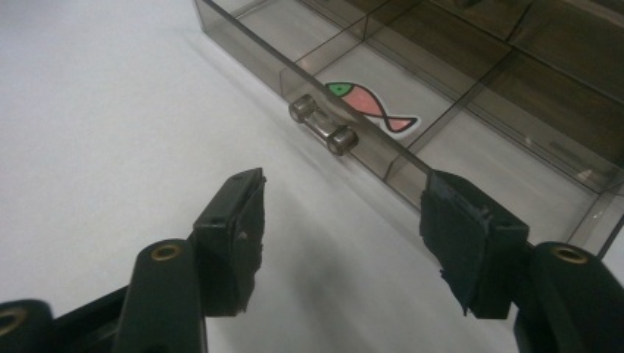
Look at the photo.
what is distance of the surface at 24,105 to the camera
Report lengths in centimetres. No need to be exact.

17 cm

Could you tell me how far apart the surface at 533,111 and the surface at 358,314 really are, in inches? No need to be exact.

5 in

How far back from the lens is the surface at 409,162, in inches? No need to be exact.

5 in

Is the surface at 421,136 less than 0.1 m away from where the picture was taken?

no

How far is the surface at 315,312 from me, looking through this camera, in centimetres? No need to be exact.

12 cm

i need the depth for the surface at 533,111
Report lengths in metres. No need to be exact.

0.17 m

